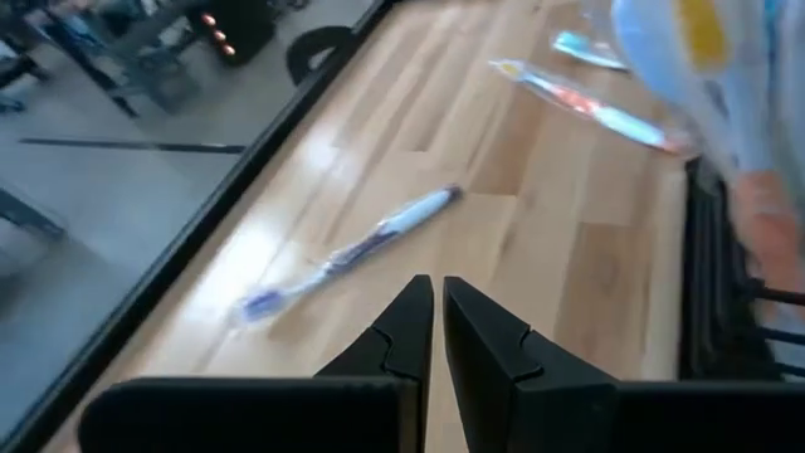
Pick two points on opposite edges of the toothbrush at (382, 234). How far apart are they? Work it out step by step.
Real span ≈ 18.9 cm
Edge pixels: (240, 319), (460, 189)
Apparent span = √((460 − 240)² + (319 − 189)²) = 256 px
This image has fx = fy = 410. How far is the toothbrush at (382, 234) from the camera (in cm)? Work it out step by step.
Depth = focal length × real span / apparent span = 410 × 18.9 / 256 = 30.3 cm
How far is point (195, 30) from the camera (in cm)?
306.2
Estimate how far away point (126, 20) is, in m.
2.898
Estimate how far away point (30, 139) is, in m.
3.697
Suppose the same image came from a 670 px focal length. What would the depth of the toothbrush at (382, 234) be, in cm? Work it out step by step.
Depth = focal length × real span / apparent span = 670 × 18.9 / 256 = 49.5 cm
